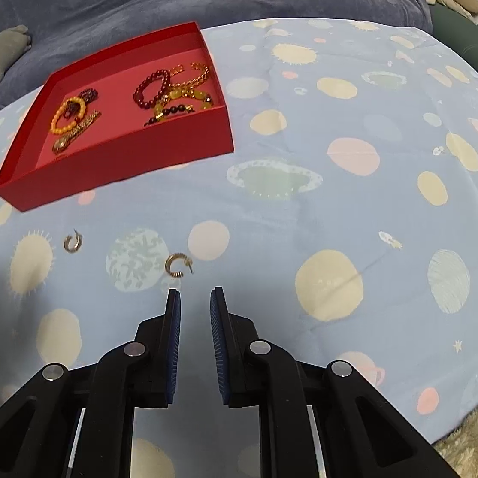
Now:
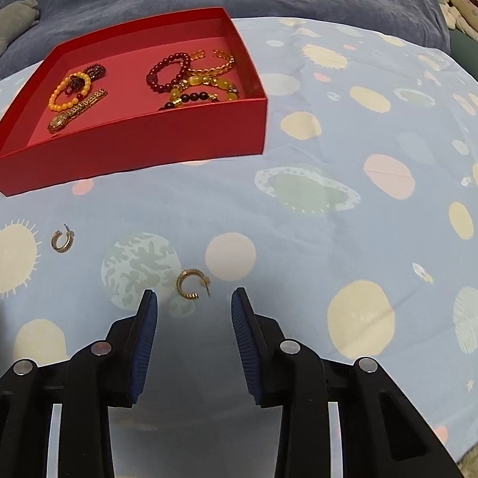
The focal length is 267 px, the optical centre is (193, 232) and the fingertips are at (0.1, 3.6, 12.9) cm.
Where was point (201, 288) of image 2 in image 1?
[185, 267]
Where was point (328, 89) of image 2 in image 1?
[295, 84]
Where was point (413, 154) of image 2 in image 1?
[380, 133]
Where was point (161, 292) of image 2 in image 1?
[154, 275]
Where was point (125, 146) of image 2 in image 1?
[117, 159]
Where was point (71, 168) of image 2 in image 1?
[75, 183]
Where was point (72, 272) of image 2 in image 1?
[82, 267]
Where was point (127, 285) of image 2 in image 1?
[126, 272]
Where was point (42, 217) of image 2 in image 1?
[55, 226]
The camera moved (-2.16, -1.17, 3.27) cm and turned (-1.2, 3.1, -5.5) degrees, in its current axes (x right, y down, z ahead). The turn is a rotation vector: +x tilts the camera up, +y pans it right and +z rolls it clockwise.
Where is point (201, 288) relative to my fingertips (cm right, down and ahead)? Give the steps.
Match in image 1: (185, 267)
Lens distortion: small
With the camera's turn undone = (185, 267) rotated by (1.2, -3.1, 5.5) degrees = (168, 260)
Parallax in x = 168 - 201 = -33 px
Pixels from centre = 168 - 193 = -25 px
Depth = (focal length * move right - pixels from centre * move ahead) / parallax = (267 * (-2.16) - (-25) * 3.27) / (-33) = (-576.72 - (-81.75)) / (-33) = -494.97 / (-33) = 15.0 cm
Right of the camera = (x - centre x) * depth / focal length = (201 - 193) * 15.0 / 267 = 0.4 cm
Down from the camera = (y - centre y) * depth / focal length = (288 - 232) * 15.0 / 267 = 3.1 cm
From the fingertips = (right, down, depth) - fingertips = (0.4, 3.1, 15.0) - (0.1, 3.6, 12.9) = (0.3, -0.5, 2.1) cm
Would closing now pinch that exact spot? no
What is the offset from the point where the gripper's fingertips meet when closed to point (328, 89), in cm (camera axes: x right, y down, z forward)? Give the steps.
Match in image 1: (295, 84)
Lens distortion: too large to triangulate
Depth by eye ~ 21.5 cm
Right of the camera ~ 13.6 cm
Down from the camera ~ -14.5 cm
From the fingertips = (right, down, depth) - fingertips = (13.6, -14.5, 21.5) - (0.1, 3.6, 12.9) = (13.5, -18.1, 8.6) cm
Would closing now pinch that exact spot? no
